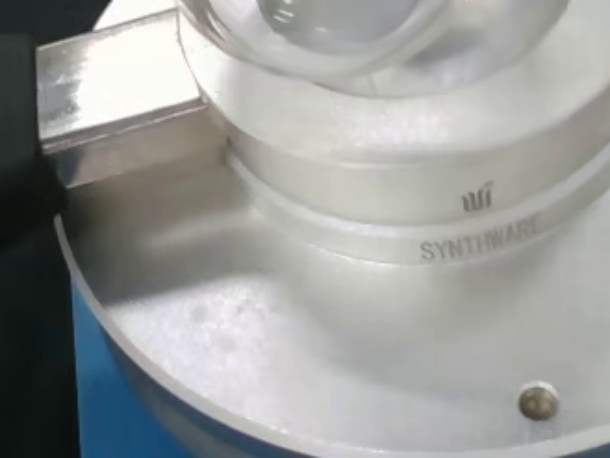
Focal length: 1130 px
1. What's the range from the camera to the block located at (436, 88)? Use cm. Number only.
17.3
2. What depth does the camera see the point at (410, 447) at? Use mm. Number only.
172
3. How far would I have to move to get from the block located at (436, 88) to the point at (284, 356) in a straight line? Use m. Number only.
0.049
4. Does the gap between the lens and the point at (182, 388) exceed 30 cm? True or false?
False.
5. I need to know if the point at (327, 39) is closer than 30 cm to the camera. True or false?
True.
